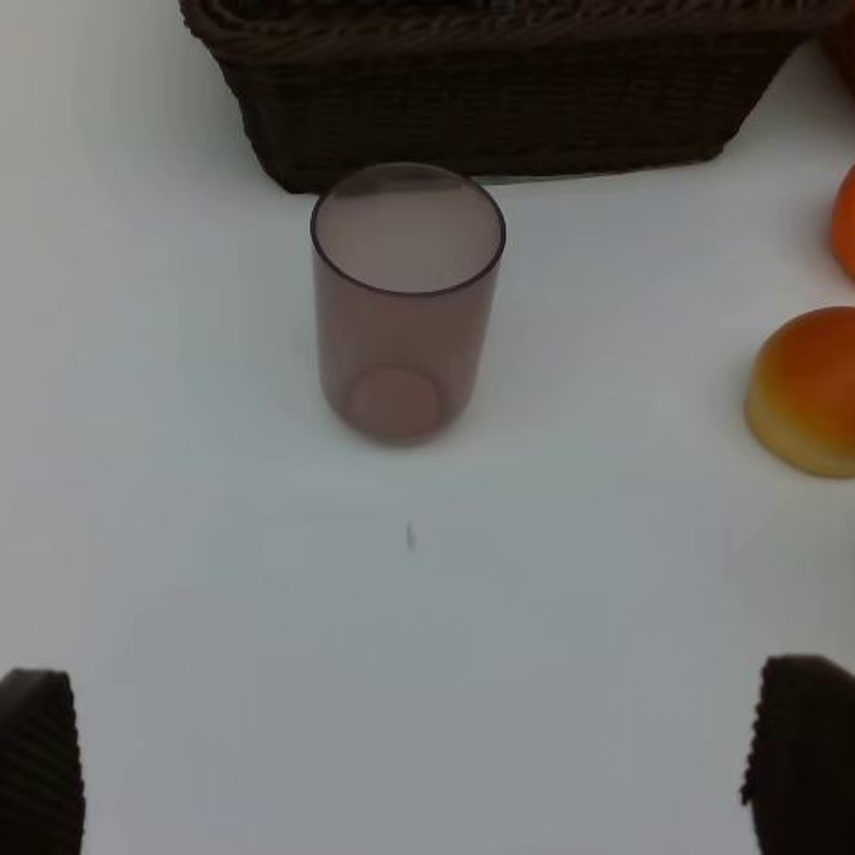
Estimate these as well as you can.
how wide the cup is?
Approx. 2.4 in.
The cup — real length?
Approx. 4.2 in.
